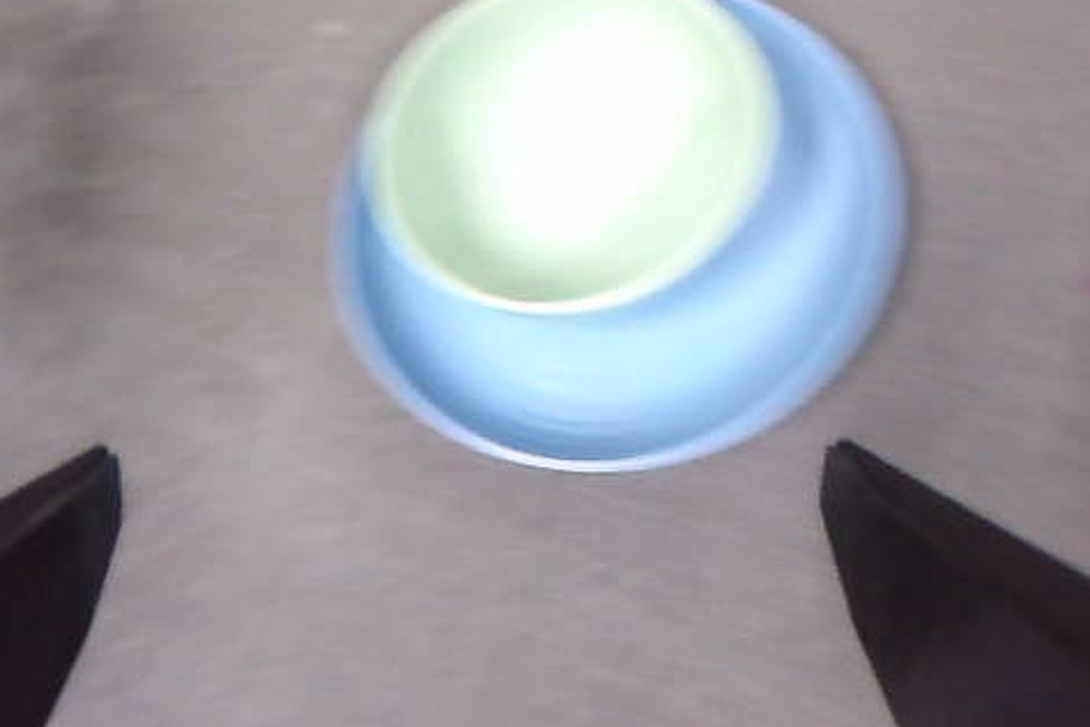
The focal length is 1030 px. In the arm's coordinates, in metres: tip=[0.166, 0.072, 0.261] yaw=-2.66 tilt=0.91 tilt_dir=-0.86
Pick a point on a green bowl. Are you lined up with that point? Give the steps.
Green bowl: at (573, 134)
Where the gripper would land if lowered vertically: (680, 682)
Gap right in the image ~ -0.024 m
Gap up in the image ~ 0.204 m
Image right, in the arm's axes = (cos(yaw), sin(yaw)) = (cos(-2.66), sin(-2.66)) = (-0.886, -0.463)
Image up, in the arm's axes = (-sin(yaw), cos(yaw)) = (0.463, -0.886)
Move = gap right * image right + gap up * image up = -0.024 * (-0.886, -0.463) + 0.204 * (0.463, -0.886) = (0.116, -0.170) m
New position = tip + move = (0.166, 0.072) + (0.116, -0.170) = (0.282, -0.098) m
Length of the move = sqrt(0.116**2 + (-0.170)**2) = 0.206 m
Lined up (within 0.02 m)? 0.206 >= 0.02, so no
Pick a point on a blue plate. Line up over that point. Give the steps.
Blue plate: at (661, 380)
Where the gripper would land if lowered vertically: (680, 682)
Gap right in the image ~ 0.002 m
Gap up in the image ~ 0.097 m
Image right, in the arm's axes = (cos(yaw), sin(yaw)) = (cos(-2.66), sin(-2.66)) = (-0.886, -0.463)
Image up, in the arm's axes = (-sin(yaw), cos(yaw)) = (0.463, -0.886)
Move = gap right * image right + gap up * image up = 0.002 * (-0.886, -0.463) + 0.097 * (0.463, -0.886) = (0.043, -0.087) m
New position = tip + move = (0.166, 0.072) + (0.043, -0.087) = (0.209, -0.015) m
Length of the move = sqrt(0.043**2 + (-0.087)**2) = 0.097 m
Lined up before the move (within 0.02 m)? 0.097 >= 0.02, so no
